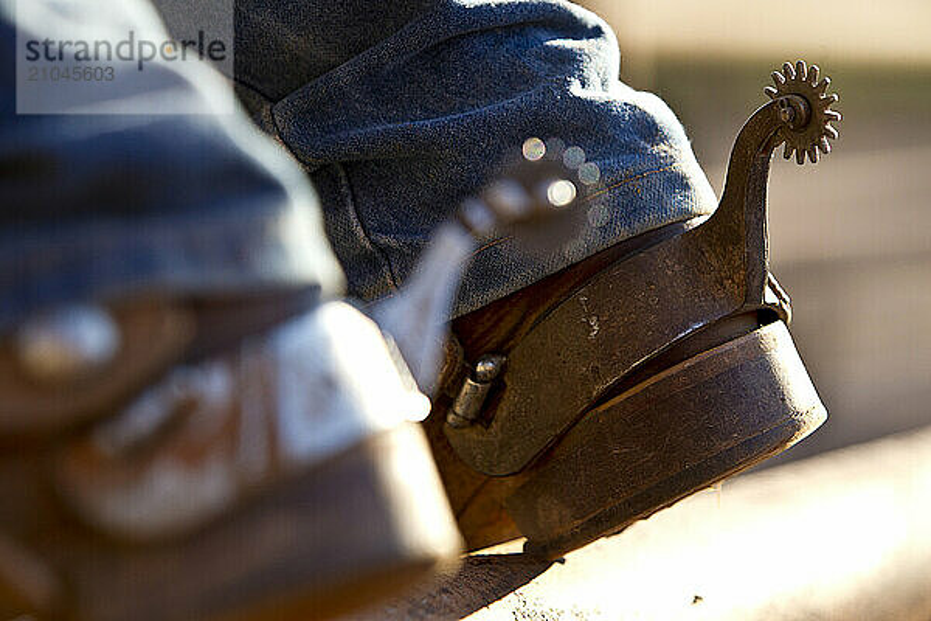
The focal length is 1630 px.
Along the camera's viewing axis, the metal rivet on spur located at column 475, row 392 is fifteen inches out.
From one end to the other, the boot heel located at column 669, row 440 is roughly three inches.
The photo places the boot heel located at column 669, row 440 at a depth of fifteen inches.
